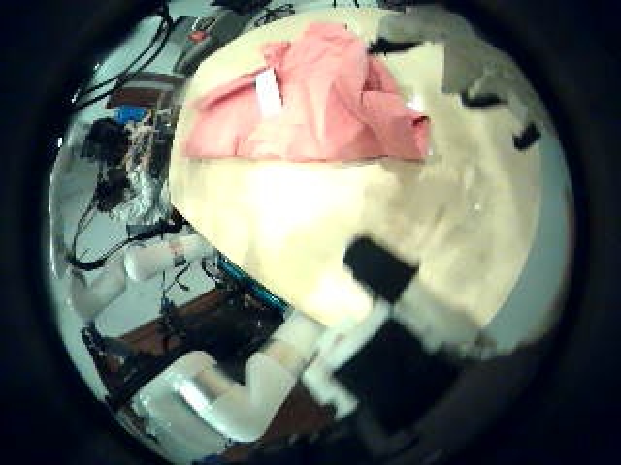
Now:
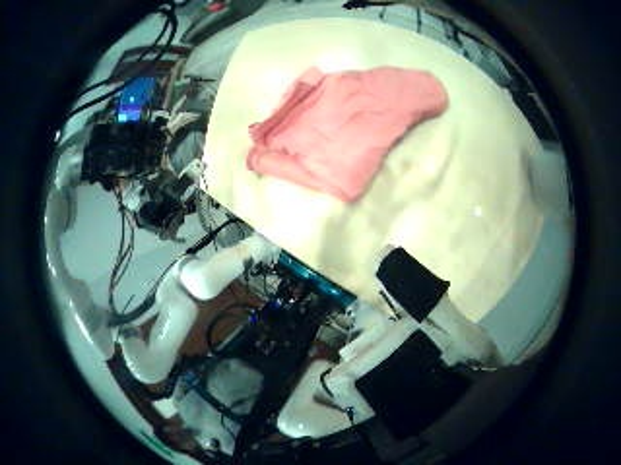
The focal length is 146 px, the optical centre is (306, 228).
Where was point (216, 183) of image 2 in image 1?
[175, 193]
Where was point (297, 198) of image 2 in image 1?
[213, 189]
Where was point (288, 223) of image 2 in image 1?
[210, 216]
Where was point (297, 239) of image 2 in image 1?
[217, 231]
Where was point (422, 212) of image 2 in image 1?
[310, 164]
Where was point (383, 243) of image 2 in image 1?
[278, 216]
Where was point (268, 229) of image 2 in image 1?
[201, 226]
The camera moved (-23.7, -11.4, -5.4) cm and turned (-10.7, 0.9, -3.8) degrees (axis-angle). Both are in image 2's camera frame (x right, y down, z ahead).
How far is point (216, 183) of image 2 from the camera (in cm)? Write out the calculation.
In image 1: (175, 193)
Lens distortion: too large to triangulate
Estimated depth ≈ 52.7 cm
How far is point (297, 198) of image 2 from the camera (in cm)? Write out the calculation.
In image 1: (213, 189)
Lens distortion: too large to triangulate
Estimated depth ≈ 38.9 cm
